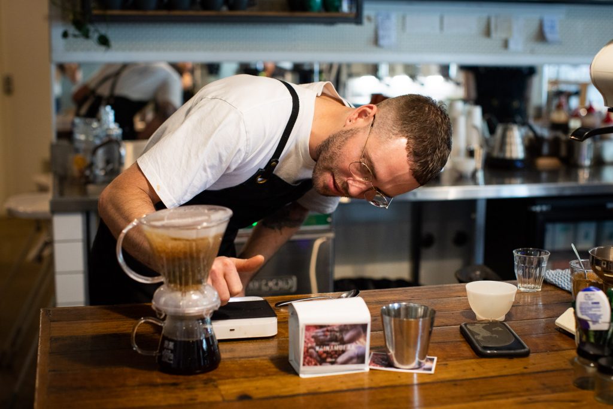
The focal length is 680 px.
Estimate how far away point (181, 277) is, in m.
1.18
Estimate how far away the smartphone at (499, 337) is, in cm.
133.8
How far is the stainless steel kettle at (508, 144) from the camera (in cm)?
371.9
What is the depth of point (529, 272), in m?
1.69
